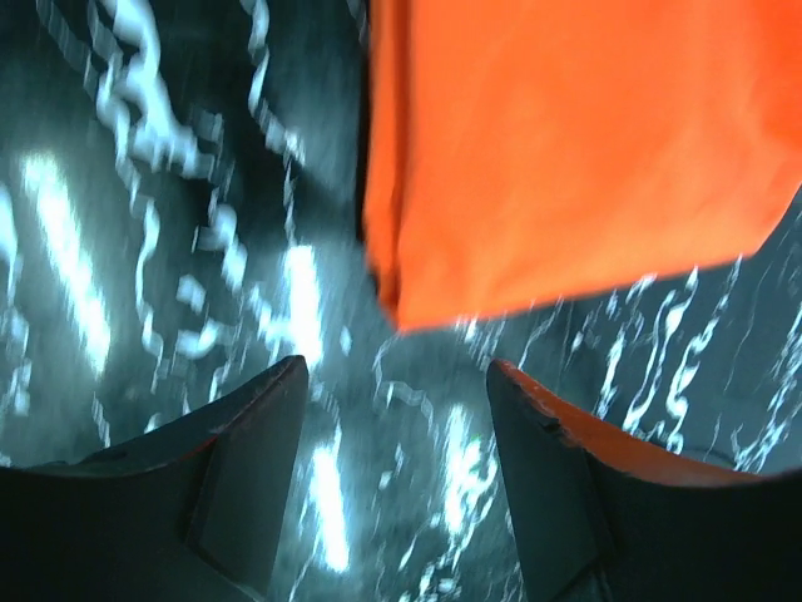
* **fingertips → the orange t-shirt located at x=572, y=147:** 115mm
